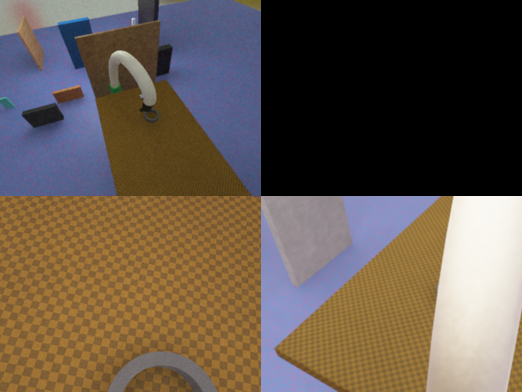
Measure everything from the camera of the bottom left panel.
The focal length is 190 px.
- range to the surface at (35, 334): 0.193 m
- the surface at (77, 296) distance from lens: 0.213 m
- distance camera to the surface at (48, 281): 0.218 m
